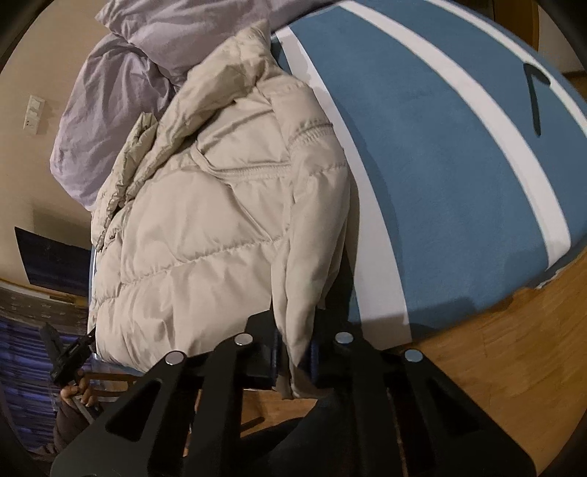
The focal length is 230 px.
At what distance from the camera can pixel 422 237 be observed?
0.113 meters

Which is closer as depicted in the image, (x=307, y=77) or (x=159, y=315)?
(x=159, y=315)

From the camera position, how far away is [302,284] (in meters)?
0.092

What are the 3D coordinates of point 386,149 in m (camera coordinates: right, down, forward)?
(0.064, -0.060, 0.136)

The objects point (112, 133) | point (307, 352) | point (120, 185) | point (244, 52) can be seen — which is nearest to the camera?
point (307, 352)

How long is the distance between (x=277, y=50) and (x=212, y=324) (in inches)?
14.34

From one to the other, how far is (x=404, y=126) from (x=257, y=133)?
108 mm

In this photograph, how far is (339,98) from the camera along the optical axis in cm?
16.8

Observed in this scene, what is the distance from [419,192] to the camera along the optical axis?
119 mm

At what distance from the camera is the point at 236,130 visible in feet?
0.548

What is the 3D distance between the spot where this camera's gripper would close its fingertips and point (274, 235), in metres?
0.041

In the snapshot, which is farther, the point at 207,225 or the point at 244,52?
the point at 244,52

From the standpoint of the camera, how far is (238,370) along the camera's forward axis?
0.063m

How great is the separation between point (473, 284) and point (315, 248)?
0.295 feet

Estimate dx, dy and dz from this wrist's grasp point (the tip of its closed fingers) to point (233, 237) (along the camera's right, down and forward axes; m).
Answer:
(-0.040, -0.037, 0.014)

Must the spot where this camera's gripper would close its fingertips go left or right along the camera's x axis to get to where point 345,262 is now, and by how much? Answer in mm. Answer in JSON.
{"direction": "right", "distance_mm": 31}

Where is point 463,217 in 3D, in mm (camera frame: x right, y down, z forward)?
(97, -12, 102)

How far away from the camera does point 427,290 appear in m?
0.105

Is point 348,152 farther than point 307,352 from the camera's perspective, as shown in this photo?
Yes

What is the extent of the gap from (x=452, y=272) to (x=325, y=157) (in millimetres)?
95

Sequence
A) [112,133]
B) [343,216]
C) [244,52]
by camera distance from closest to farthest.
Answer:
1. [343,216]
2. [244,52]
3. [112,133]

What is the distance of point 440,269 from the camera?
4.09 inches

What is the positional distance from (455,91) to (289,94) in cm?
13.5

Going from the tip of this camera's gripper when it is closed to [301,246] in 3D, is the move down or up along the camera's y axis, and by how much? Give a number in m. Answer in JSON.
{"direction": "up", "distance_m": 0.033}

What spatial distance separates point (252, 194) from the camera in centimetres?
14.8

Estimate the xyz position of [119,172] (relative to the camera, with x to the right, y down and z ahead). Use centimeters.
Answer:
(-26.3, -10.0, 25.9)

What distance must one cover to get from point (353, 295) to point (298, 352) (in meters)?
0.058
